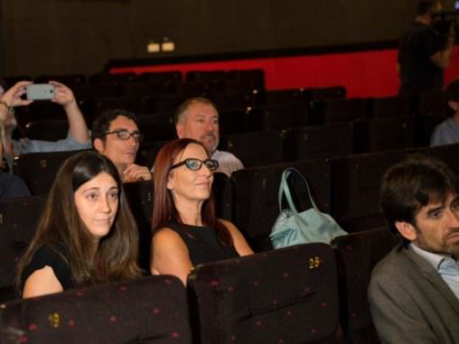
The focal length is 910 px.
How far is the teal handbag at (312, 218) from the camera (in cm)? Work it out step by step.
Opposite edges: (292, 167), (292, 246)
Physical size ≈ 30.1 cm
Size in the image = 246 − 167 = 79 px
Distance = focal length × physical size ÷ size in the image = 910 × 30.1 ÷ 79 = 346.7 cm
